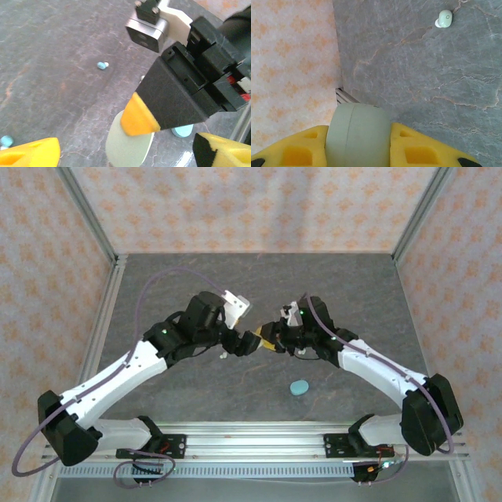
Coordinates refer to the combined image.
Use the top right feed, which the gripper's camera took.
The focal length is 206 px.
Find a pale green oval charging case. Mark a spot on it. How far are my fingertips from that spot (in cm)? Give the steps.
Where the fingertips would meet: pixel (360, 134), depth ≈ 9.3 cm
Pale green oval charging case: pixel (356, 130), depth ≈ 7.6 cm
Ahead = object depth - fingertip depth = 7.6 - 9.3 = -1.7 cm
Right of the fingertips ≈ -0.1 cm
Down from the fingertips ≈ -0.8 cm
Distance = √(ahead² + right² + down²) = √((-1.7)² + (-0.1)² + (-0.8)²) = 1.9 cm
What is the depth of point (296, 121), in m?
0.723
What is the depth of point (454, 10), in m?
0.249
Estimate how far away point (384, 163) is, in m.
0.069
